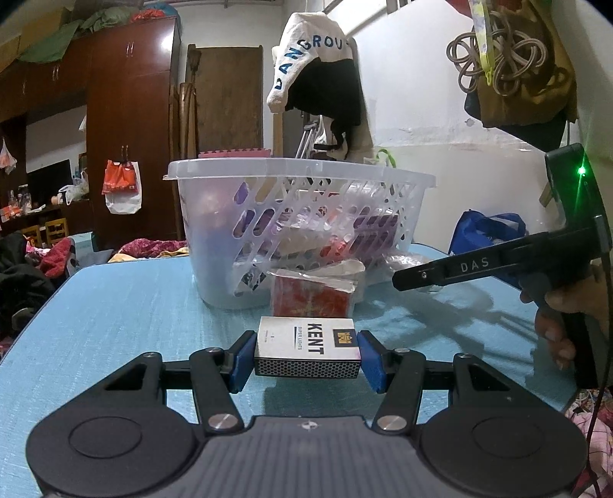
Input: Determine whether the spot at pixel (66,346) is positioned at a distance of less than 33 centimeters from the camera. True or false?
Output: True.
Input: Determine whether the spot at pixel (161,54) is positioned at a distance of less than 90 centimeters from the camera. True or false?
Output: False.
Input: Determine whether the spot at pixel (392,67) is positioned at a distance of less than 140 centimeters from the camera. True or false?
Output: True.
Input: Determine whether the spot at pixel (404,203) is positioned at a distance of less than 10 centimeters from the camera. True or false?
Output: False.
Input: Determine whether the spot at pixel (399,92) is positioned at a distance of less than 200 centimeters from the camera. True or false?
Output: True.
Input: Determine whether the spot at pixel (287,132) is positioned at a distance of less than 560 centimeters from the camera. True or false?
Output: True.
